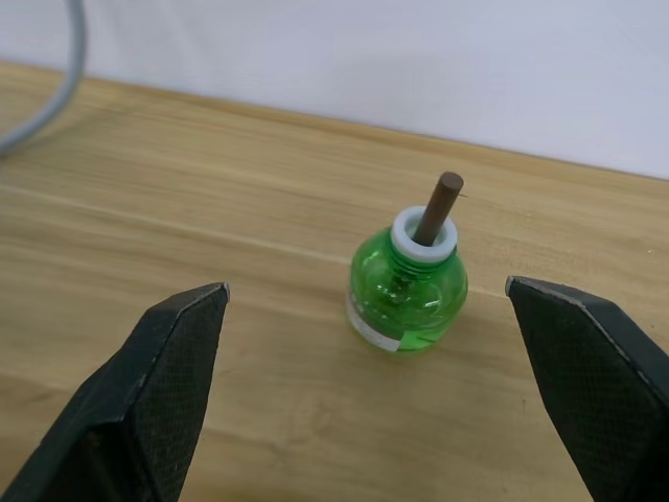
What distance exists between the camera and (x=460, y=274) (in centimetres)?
13.5

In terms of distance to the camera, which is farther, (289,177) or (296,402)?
(289,177)

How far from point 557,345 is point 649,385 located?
0.022 m

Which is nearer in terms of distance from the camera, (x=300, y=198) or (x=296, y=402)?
(x=296, y=402)

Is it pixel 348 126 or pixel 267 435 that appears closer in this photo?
pixel 267 435

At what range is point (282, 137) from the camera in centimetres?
22.6

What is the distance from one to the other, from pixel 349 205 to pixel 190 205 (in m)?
0.077

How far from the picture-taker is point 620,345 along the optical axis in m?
0.066

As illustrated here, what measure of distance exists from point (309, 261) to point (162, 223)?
70 millimetres

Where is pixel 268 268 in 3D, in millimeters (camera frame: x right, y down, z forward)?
(-29, 8, 179)

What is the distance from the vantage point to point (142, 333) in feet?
0.236

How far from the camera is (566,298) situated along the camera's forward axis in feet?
0.264

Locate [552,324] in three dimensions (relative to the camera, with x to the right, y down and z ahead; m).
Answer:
(0.045, 0.016, 0.084)

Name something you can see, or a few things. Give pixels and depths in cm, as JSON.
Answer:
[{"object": "wooden table", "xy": [157, 240], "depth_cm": 18.1}, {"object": "small green liquid bottle", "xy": [407, 292], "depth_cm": 13.0}, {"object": "brown wick", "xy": [439, 205], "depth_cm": 10.9}]

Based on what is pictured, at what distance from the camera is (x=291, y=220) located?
0.196 meters

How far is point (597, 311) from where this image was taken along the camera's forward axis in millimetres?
74

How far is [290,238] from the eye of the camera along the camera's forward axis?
189 mm

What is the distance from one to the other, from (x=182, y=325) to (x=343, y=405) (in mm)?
90
